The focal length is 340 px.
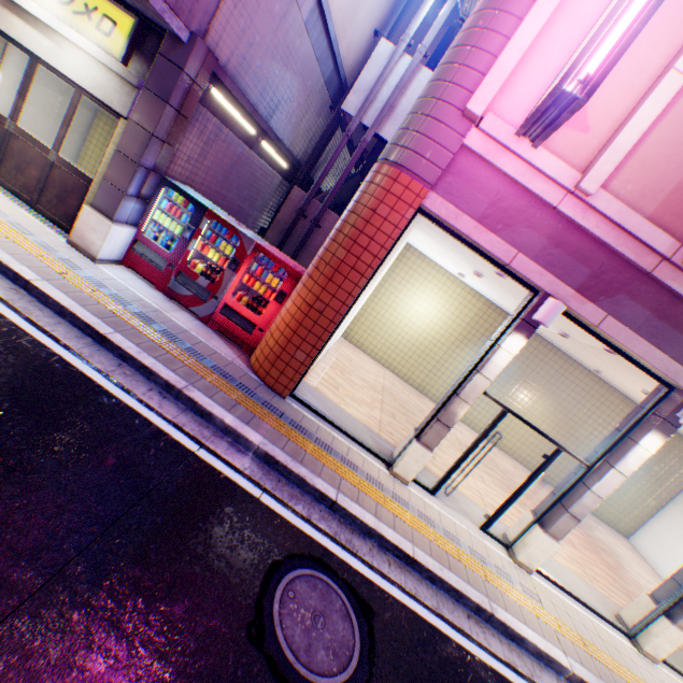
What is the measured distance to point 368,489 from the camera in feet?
18.6

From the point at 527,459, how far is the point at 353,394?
358 inches

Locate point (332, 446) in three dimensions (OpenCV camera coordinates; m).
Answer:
(-0.16, 1.89, 6.18)

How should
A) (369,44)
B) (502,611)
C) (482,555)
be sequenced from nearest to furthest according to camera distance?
(502,611), (482,555), (369,44)

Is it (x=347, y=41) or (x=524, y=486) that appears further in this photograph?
(x=347, y=41)

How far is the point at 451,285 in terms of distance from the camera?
13.0 metres

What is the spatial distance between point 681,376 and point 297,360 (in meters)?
6.39

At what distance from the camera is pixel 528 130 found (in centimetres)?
471

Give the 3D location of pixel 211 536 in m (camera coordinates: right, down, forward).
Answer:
(-1.37, 2.04, 3.62)

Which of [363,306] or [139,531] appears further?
[363,306]

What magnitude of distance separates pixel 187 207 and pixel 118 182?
1.20 metres

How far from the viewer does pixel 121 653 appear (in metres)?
2.46

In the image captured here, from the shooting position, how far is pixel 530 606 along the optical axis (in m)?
5.63

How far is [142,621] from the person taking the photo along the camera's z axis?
8.82ft

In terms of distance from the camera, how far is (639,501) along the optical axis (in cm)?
1338

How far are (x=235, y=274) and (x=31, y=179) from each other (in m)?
4.41

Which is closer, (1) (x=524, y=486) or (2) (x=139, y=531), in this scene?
(2) (x=139, y=531)

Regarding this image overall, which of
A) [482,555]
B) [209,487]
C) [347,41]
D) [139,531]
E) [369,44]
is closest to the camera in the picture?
[139,531]

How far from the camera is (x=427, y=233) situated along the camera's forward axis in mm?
8665

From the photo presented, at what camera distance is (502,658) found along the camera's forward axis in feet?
15.1

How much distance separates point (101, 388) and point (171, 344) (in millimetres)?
1550

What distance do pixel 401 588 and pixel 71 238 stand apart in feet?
27.2

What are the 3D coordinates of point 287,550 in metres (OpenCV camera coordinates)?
(-0.63, 2.44, 4.03)
